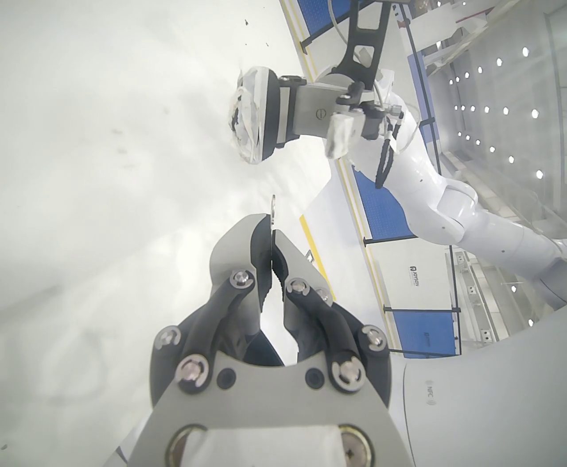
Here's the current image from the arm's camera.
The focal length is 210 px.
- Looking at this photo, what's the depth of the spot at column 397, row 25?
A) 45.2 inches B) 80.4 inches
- B) 80.4 inches
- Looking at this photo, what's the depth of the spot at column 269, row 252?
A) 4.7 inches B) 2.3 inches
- A) 4.7 inches
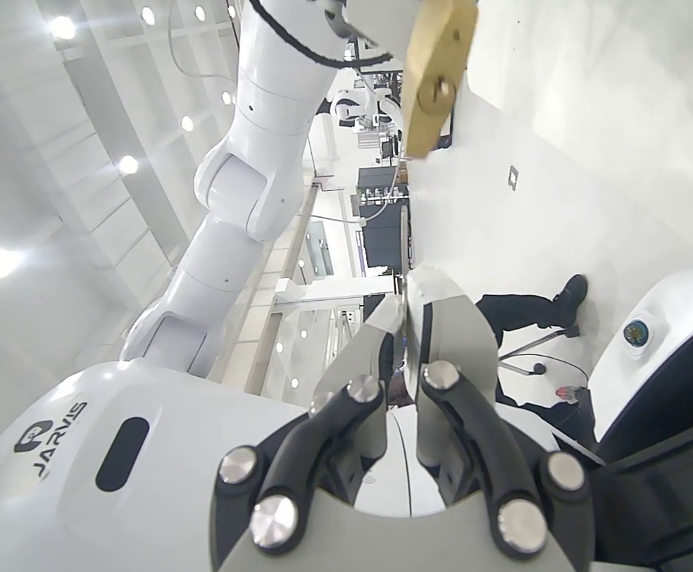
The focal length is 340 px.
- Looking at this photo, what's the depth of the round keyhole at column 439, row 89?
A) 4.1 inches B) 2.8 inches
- A) 4.1 inches
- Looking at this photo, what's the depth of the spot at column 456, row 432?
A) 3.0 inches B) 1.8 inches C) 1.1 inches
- A) 3.0 inches
